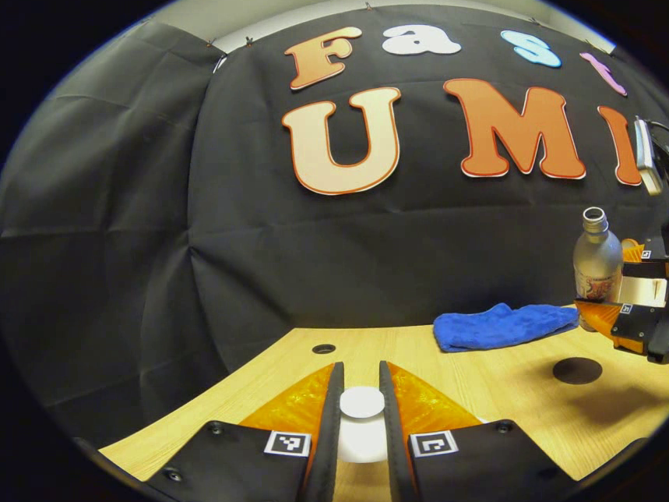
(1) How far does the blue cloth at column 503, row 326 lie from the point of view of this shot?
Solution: 41.6 centimeters
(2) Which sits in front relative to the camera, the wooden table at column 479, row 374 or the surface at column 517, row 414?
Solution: the surface at column 517, row 414
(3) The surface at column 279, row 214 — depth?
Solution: 65.5 centimeters
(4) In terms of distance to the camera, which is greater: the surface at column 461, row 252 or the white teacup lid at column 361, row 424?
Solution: the surface at column 461, row 252
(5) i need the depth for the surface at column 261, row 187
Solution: 65.4 centimeters
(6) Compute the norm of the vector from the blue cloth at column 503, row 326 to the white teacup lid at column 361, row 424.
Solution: 48.9 centimeters
